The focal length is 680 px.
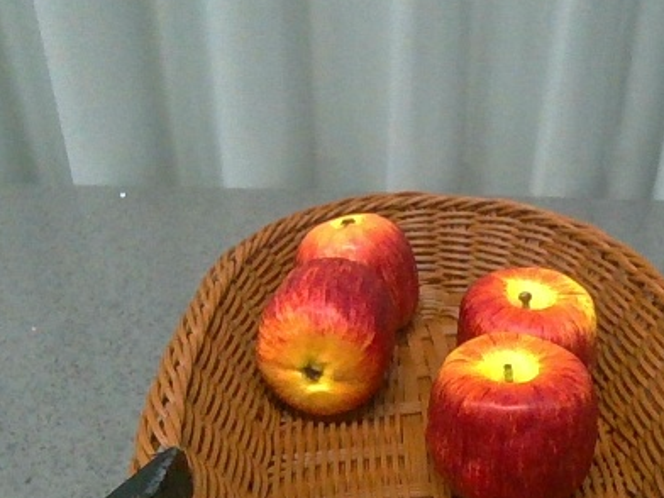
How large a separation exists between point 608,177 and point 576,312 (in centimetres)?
40.8

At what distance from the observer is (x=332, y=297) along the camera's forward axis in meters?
0.31

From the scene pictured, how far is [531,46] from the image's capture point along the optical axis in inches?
24.15

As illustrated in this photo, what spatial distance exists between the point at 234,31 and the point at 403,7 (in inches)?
5.97

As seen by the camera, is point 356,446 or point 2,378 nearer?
point 356,446

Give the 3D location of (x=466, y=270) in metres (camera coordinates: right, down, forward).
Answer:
(0.088, 0.014, 0.437)

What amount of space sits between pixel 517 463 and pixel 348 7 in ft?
1.62

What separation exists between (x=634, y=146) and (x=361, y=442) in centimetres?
47.1

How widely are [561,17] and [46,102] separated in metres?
0.49

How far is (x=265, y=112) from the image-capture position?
0.66 metres

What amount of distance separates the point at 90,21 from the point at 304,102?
198 millimetres

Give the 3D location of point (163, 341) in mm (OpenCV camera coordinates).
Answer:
(-102, 57, 422)

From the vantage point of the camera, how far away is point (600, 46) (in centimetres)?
59.8

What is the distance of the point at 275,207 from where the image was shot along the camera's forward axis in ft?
2.08

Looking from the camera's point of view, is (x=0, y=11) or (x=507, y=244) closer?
(x=507, y=244)

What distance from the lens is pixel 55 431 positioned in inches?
13.66

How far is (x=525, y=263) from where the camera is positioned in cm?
41.6

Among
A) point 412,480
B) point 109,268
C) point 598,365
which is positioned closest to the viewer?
point 412,480

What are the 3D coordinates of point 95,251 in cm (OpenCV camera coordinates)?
(-18.3, 0.3, 55.2)

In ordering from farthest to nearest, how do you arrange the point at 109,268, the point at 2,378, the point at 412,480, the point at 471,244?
1. the point at 109,268
2. the point at 471,244
3. the point at 2,378
4. the point at 412,480

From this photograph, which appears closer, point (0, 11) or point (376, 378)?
point (376, 378)

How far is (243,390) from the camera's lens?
0.31m

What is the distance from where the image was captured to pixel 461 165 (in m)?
0.67
